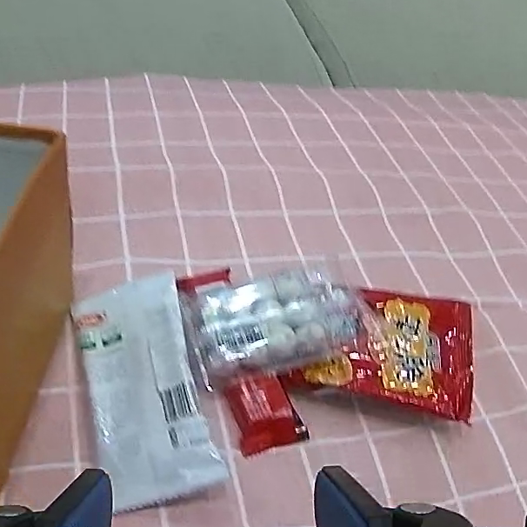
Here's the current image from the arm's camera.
* **d(the grey-white packet located at (147, 400), the red crisp bag located at (417, 356)) (cm):** 15
* **deeper of the orange box located at (1, 356) and the beige sofa located at (121, 7):** beige sofa
* **width (the small red bar located at (264, 416)) (cm):** 3
* **the red crisp bag located at (417, 356) distance from viewpoint (cm):** 35
* **the grey-white packet located at (147, 400) depth estimate (cm):** 32
* **more distant of the small red bar located at (264, 416) / the pink checked tablecloth located at (470, 233):** pink checked tablecloth
